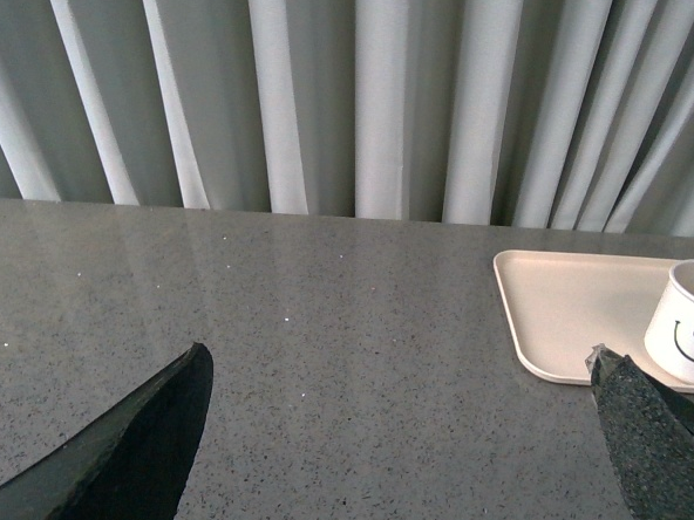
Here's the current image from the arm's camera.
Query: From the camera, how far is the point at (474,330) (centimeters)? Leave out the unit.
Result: 47.7
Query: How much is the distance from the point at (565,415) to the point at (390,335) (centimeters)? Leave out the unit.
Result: 17.3
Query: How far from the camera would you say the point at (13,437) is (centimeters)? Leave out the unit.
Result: 37.0
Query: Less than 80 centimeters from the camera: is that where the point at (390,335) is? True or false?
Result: True.
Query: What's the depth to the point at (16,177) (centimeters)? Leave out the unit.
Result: 73.9
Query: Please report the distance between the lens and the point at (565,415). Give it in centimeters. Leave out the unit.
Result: 38.4
